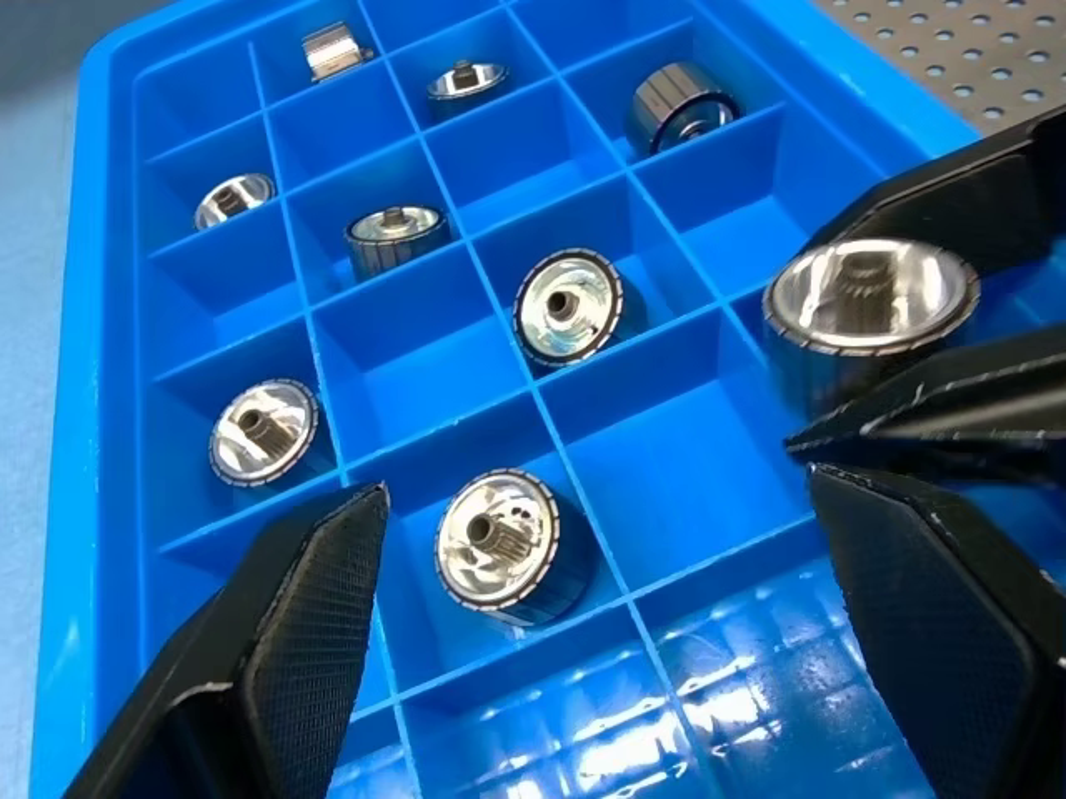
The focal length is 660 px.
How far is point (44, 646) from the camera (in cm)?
13.7
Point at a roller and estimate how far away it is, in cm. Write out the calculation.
Pixel: (871, 300)
Endpoints: (769, 359), (955, 254)
Span in pixels = sqrt((955 - 769)^2 + (359 - 254)^2) = 214 px
Real span ≈ 3.9 cm
Depth = focal length * real span / span in pixels = 660 * 3.9 / 214 = 12.0 cm
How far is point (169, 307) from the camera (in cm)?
21.4
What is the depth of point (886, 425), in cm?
10.8
